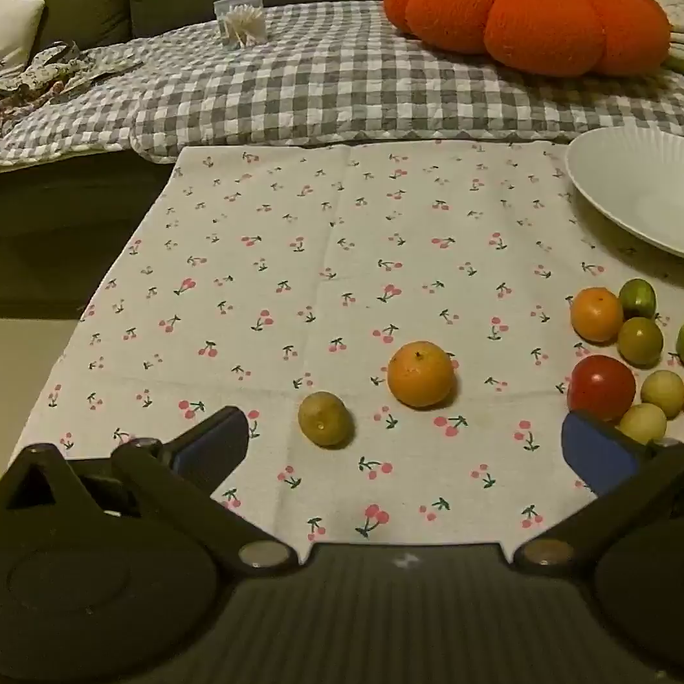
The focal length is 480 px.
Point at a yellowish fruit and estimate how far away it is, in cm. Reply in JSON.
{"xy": [325, 418], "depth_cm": 23.7}
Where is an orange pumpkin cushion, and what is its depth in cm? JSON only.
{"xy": [529, 15], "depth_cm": 41.2}
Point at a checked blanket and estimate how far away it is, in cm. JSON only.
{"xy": [315, 83], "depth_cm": 46.6}
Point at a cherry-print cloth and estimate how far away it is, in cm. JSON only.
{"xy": [346, 251], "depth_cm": 35.8}
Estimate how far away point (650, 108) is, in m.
0.47
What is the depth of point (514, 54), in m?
0.43
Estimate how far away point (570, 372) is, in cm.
27.1
